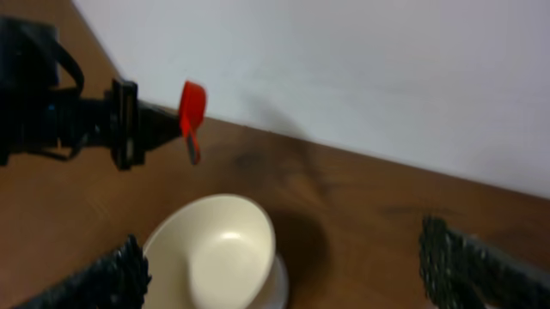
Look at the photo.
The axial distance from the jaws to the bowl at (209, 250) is 225 millimeters.
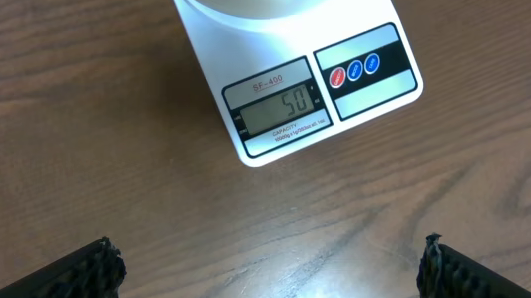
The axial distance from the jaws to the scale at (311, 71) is 167 millimeters.
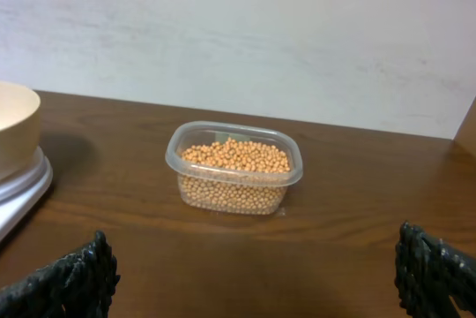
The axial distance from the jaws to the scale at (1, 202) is 163 millimeters.
